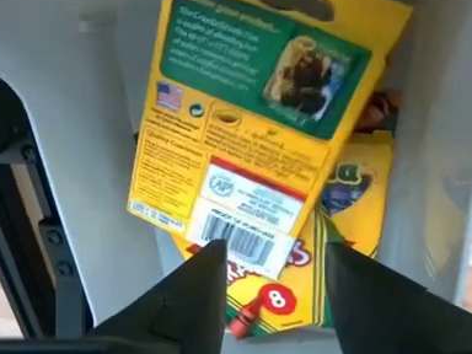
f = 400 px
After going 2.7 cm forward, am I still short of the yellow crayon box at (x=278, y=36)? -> Yep
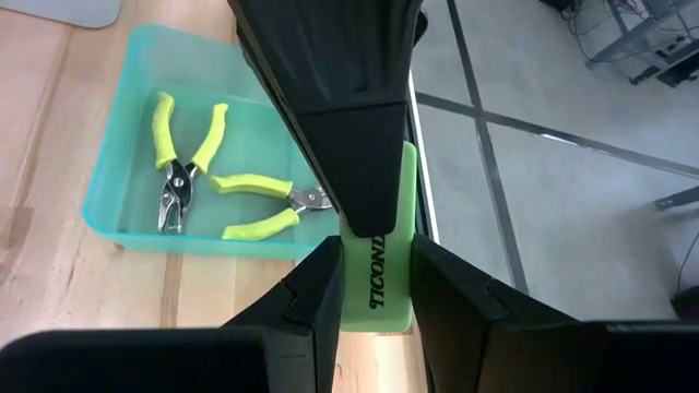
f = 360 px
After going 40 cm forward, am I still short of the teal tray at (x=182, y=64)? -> Nope
